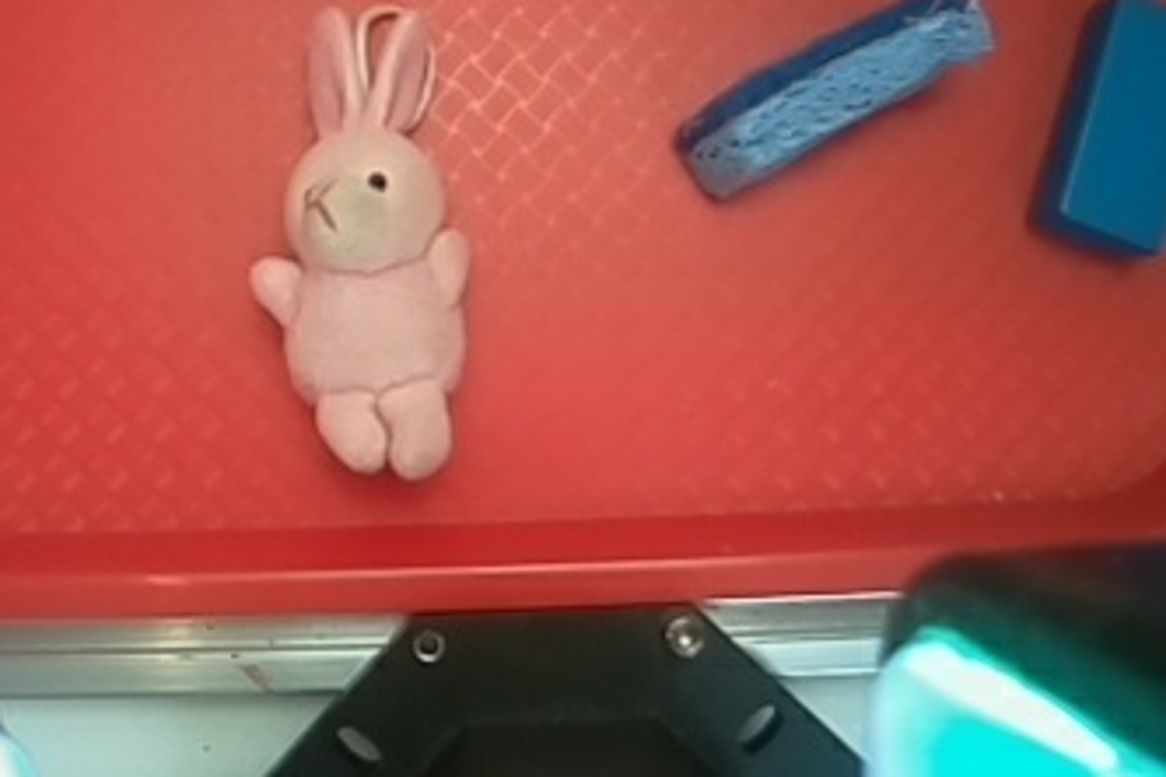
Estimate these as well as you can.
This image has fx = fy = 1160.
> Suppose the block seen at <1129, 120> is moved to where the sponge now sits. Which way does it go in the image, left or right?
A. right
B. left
B. left
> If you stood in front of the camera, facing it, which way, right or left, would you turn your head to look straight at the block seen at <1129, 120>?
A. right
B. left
B. left
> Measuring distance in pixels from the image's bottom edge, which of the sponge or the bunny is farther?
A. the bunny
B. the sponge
B. the sponge
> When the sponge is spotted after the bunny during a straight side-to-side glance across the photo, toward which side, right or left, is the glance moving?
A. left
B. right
B. right
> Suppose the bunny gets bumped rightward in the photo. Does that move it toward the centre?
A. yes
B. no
A. yes
